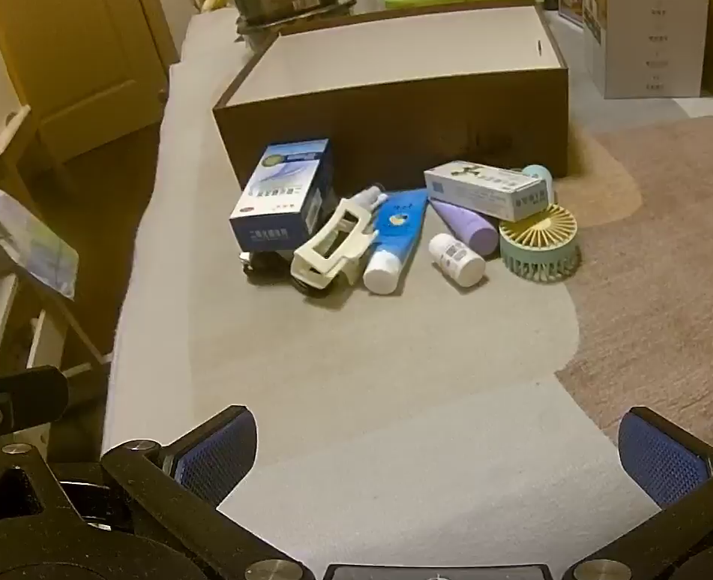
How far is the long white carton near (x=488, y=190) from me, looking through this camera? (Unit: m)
approx. 0.431 m
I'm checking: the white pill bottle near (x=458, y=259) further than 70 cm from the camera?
no
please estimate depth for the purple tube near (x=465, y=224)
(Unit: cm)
approx. 46.1 cm
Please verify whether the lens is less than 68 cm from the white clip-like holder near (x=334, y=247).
yes
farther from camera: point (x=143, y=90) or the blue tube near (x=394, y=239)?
point (x=143, y=90)
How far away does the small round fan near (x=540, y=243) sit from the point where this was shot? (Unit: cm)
approx. 41.7 cm
